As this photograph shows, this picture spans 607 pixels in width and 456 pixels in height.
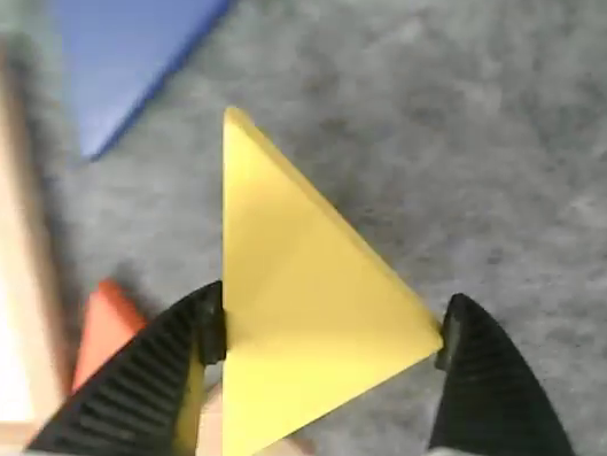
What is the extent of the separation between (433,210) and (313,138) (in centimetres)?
3.6

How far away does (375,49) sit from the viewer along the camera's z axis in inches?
4.62

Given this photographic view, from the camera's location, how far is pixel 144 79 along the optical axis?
11.2cm

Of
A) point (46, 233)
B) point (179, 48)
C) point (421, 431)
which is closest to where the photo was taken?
point (179, 48)

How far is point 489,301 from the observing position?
14.5cm

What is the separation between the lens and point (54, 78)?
11.7 centimetres

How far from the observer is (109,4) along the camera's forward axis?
0.106m

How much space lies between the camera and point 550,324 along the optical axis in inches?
5.86

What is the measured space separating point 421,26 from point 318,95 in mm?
27

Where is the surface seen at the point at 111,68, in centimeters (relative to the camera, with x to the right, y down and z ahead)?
(-4.2, -3.5, 11.1)

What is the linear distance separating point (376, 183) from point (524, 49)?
44 millimetres

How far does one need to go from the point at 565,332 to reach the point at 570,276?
0.018 meters

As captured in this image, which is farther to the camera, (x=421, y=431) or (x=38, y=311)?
(x=421, y=431)

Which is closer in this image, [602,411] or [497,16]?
[497,16]

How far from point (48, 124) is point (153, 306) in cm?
5.6

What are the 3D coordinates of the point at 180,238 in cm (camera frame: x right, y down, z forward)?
(-3.2, 0.3, 13.6)

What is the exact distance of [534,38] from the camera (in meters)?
0.117

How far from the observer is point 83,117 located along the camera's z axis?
116 millimetres

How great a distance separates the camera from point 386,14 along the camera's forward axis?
0.374 ft

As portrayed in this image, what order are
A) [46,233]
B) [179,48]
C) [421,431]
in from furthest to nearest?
1. [421,431]
2. [46,233]
3. [179,48]

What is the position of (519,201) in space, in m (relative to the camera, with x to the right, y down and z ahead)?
(0.053, -0.007, 0.133)

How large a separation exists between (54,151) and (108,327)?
49 millimetres
